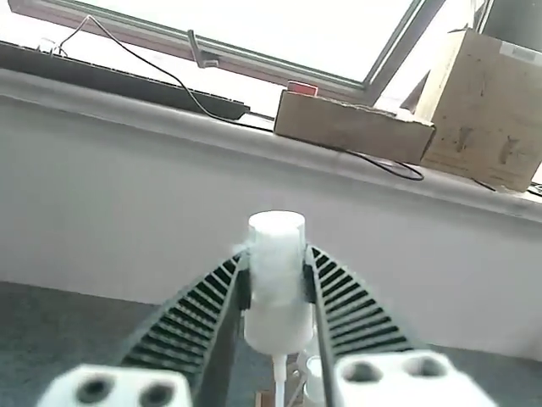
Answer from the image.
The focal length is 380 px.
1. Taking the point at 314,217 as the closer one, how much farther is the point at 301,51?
198 millimetres
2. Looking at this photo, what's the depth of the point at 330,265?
120 millimetres
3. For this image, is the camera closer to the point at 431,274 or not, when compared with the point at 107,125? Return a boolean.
false
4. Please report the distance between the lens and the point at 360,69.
774 millimetres
